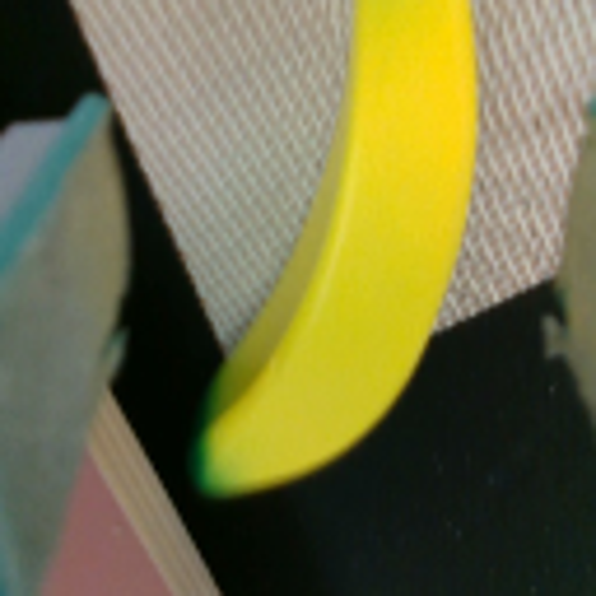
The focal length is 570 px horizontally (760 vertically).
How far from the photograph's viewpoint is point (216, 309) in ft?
0.393

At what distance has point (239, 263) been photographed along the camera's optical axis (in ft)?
0.381

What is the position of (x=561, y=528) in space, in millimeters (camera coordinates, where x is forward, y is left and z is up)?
(142, -65, -42)

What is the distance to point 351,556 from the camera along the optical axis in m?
0.145

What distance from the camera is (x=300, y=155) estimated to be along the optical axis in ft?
0.355

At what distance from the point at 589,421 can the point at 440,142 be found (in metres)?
0.070

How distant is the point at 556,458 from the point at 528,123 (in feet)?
0.205

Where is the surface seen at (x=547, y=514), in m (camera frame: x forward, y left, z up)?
(0.141, -0.062, -0.039)

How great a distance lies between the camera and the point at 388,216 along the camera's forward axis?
0.101 meters

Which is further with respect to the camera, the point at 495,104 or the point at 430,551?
the point at 430,551

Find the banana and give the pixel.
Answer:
[351, 281]

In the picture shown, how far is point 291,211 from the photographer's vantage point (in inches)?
4.43

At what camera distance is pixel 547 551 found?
145 millimetres

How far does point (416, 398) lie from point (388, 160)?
49mm

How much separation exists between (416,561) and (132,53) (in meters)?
0.112

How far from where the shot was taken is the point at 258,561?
14.5 centimetres

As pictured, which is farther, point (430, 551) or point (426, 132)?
point (430, 551)
